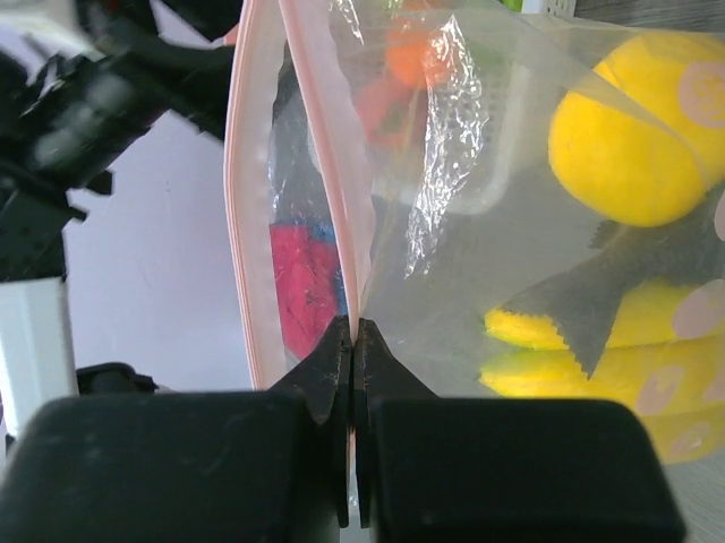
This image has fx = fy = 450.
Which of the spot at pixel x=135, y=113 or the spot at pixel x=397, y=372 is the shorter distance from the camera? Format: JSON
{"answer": "spot at pixel x=397, y=372"}
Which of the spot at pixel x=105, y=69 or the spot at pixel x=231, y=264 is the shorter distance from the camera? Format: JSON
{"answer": "spot at pixel x=105, y=69"}
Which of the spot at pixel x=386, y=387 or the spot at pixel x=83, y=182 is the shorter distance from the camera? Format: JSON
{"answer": "spot at pixel x=386, y=387"}
